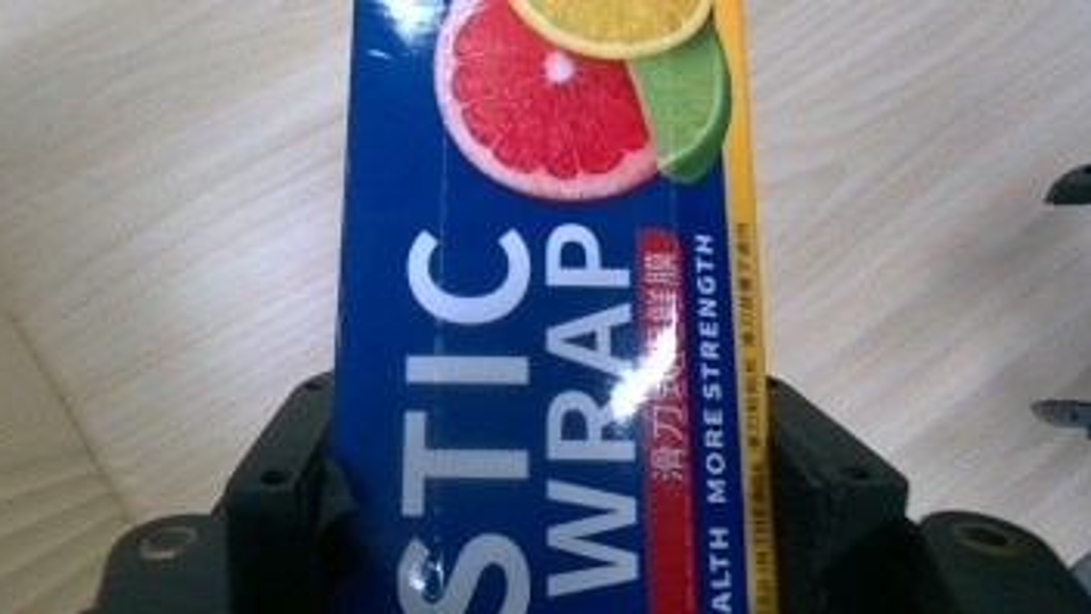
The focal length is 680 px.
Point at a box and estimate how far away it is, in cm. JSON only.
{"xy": [556, 593], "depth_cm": 7.9}
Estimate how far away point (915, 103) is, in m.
0.324
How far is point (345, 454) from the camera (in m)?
0.083
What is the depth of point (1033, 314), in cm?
33.7
